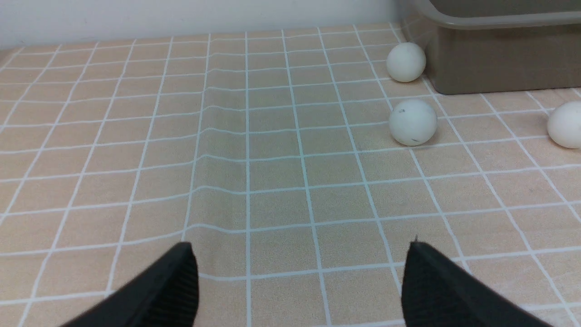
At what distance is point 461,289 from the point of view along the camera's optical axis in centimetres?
8.8

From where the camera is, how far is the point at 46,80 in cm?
47.0

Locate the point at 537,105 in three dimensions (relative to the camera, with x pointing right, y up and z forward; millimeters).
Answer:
(242, 62, 406)

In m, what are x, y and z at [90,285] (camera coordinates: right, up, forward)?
(-0.133, -0.077, 0.270)

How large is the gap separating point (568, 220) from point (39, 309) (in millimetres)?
366

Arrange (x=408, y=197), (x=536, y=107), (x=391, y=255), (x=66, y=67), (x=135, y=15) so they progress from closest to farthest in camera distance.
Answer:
(x=391, y=255), (x=408, y=197), (x=536, y=107), (x=66, y=67), (x=135, y=15)

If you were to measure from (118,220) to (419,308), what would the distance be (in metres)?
0.27

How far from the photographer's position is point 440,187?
12.86 inches

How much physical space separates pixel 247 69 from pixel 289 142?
145 millimetres

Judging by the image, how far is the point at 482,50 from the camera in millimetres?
372

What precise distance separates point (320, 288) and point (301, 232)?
4.7 centimetres

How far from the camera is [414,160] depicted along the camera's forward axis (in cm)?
35.2

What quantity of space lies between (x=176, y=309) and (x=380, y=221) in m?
0.23

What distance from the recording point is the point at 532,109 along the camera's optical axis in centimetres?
40.2

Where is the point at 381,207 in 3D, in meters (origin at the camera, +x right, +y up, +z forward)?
(0.068, -0.030, 0.312)

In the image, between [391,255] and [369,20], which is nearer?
[391,255]

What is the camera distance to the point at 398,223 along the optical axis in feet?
0.99

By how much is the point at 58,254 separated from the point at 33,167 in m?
0.11

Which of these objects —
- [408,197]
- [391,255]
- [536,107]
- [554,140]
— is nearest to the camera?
[391,255]

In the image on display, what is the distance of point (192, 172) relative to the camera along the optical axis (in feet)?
1.14

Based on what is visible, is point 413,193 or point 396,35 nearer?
point 413,193

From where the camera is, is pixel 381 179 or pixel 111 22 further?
pixel 111 22

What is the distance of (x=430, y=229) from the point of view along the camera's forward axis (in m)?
0.30
